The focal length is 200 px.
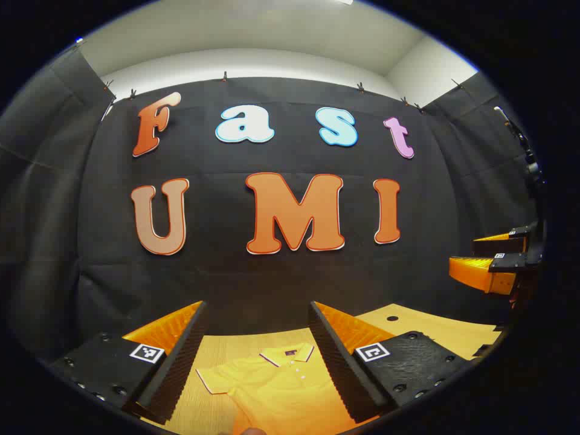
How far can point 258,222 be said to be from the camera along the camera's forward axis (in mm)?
657

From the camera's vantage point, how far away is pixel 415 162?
0.87 metres

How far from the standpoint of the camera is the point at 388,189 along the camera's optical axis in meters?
0.78

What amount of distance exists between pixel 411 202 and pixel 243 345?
1011mm

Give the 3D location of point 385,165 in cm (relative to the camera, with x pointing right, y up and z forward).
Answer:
(46.5, 27.8, 81.3)

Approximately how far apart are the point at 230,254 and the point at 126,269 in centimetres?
43.3

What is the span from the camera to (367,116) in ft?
2.71

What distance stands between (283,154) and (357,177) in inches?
12.79

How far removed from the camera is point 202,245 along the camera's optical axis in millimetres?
611

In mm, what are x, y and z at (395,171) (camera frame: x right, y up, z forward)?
(524, 250, 825)

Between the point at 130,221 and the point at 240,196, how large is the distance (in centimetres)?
45.0

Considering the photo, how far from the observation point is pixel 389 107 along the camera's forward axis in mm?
886

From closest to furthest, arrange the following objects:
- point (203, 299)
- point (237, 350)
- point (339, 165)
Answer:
point (237, 350) < point (203, 299) < point (339, 165)

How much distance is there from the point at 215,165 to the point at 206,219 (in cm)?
22.6

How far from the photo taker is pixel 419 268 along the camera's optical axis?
0.83 metres

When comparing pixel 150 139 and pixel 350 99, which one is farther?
pixel 350 99

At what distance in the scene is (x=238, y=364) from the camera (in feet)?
1.25

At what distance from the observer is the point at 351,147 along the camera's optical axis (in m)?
0.78

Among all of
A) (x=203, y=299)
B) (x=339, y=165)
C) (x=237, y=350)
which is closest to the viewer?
(x=237, y=350)

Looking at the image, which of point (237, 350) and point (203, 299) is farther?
point (203, 299)

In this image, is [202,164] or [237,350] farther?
[202,164]

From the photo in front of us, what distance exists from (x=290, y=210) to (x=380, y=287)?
22.78 inches

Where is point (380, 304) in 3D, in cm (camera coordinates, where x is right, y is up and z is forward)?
(45.4, -45.7, 76.4)
